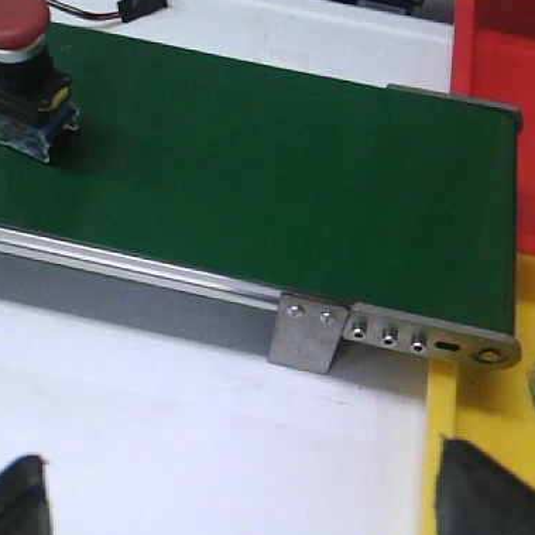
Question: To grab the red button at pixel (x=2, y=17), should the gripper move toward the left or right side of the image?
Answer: left

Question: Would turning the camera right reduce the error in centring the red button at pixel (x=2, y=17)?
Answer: no

